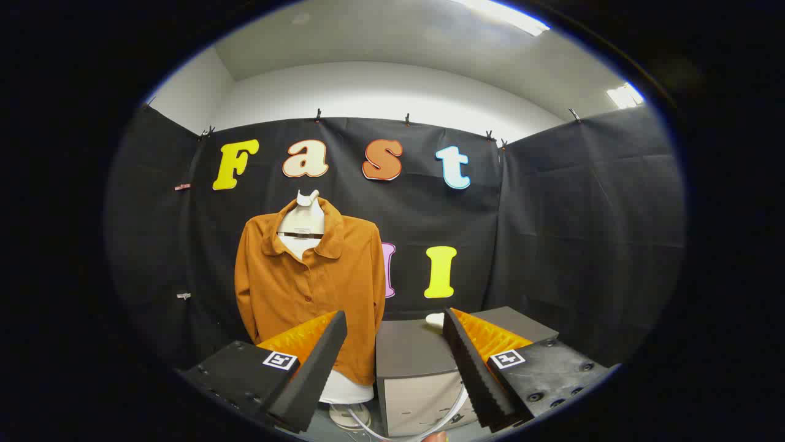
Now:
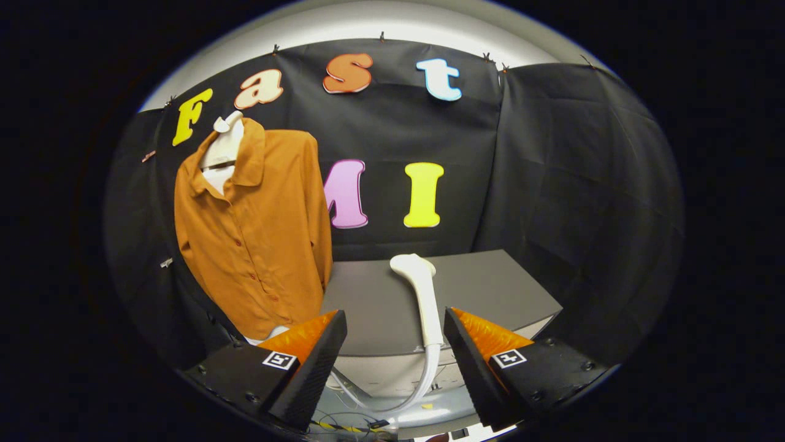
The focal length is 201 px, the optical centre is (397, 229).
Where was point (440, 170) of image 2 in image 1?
[453, 252]
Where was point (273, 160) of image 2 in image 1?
[351, 241]
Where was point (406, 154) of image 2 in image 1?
[427, 239]
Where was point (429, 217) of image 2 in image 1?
[445, 290]
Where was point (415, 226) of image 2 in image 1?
[433, 297]
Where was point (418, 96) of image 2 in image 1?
[437, 185]
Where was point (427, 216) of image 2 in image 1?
[443, 289]
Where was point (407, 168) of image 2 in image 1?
[428, 251]
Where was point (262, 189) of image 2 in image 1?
[339, 262]
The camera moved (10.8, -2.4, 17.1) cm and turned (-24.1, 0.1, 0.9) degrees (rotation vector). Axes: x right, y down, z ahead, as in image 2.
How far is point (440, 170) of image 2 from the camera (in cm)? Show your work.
In image 1: (453, 252)
Lens distortion: too large to triangulate
Depth ≈ 79.6 cm
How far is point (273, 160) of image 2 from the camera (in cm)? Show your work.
In image 1: (351, 241)
Lens distortion: too large to triangulate
Depth ≈ 30.1 cm
